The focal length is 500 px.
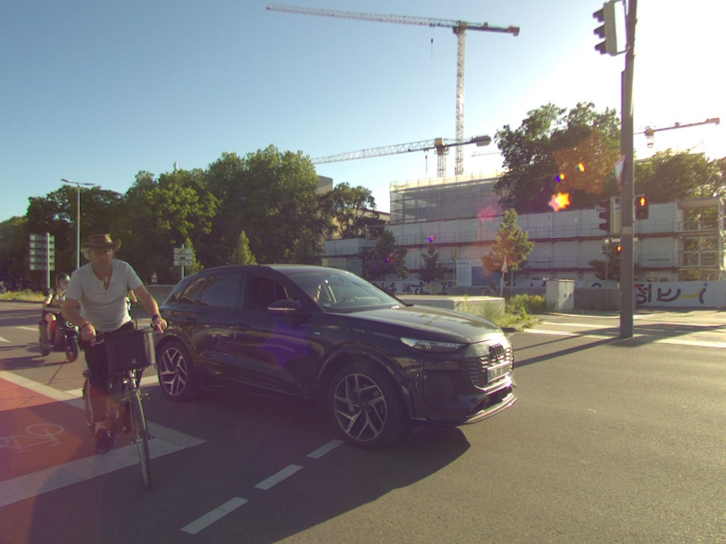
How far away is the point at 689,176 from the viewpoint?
62.2 m

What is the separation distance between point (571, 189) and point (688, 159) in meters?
15.3

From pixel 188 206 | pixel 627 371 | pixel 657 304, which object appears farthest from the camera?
pixel 188 206

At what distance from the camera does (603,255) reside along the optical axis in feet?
151

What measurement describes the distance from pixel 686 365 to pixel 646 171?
53933mm

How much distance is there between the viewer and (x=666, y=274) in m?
44.0

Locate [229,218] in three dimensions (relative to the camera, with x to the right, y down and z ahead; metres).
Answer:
(-20.84, -8.12, 76.48)

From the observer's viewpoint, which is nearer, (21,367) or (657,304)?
(21,367)

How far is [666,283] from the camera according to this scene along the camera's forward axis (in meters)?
42.5

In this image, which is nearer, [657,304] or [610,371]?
[610,371]

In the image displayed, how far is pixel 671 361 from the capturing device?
863cm

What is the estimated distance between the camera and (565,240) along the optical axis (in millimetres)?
48985

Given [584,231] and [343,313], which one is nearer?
[343,313]

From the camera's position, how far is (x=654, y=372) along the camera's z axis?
7.64 meters

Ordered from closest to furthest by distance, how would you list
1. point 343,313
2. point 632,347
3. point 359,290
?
point 343,313 → point 359,290 → point 632,347

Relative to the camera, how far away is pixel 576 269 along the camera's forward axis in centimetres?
4825

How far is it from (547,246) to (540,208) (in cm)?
850

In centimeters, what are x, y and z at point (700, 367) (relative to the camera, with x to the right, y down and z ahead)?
(519, 143, 803)

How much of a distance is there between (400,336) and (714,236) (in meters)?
51.7

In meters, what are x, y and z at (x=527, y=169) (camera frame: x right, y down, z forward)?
(20.96, -12.83, 65.69)

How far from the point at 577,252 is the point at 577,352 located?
137ft

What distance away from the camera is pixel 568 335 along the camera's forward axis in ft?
39.6

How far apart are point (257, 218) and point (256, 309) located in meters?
76.2
